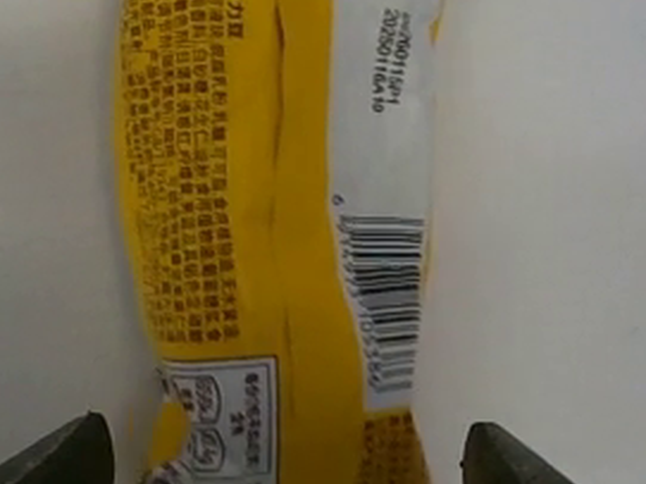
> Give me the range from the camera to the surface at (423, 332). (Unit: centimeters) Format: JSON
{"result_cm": 16.2}
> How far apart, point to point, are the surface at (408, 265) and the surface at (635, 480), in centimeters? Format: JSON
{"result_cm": 7.2}
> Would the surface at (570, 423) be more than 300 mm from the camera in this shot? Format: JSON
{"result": false}
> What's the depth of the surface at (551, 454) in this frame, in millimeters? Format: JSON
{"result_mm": 171}
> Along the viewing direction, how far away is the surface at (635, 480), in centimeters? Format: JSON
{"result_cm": 17.6}
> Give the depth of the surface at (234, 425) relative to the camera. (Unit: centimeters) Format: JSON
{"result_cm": 12.8}
